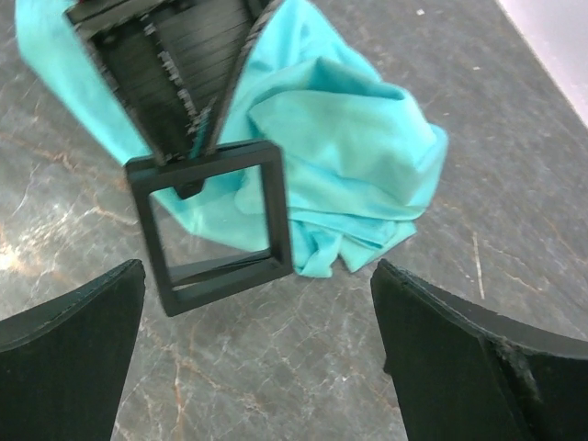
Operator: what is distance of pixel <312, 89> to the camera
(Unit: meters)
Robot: Maybe 0.313 m.
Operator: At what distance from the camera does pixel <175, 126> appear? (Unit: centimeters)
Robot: Looks like 16.3 cm.
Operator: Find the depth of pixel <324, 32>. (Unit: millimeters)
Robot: It's 401 mm away.
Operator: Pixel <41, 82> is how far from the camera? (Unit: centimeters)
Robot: 28.7 cm from the camera.
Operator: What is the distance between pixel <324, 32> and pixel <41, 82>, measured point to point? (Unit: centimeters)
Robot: Just about 26.4 cm.
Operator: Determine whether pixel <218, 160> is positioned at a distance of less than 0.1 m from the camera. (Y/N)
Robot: N
